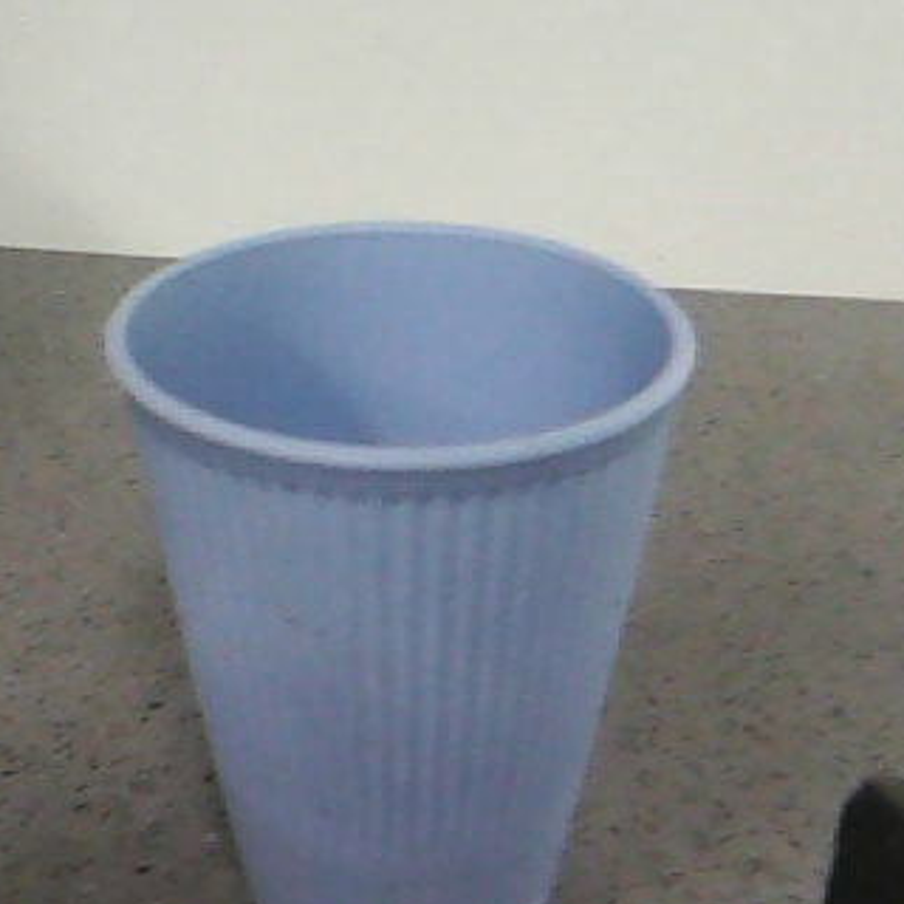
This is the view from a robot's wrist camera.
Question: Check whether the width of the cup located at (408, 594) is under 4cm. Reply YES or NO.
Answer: NO

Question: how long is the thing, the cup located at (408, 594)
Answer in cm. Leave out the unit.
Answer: 11.5

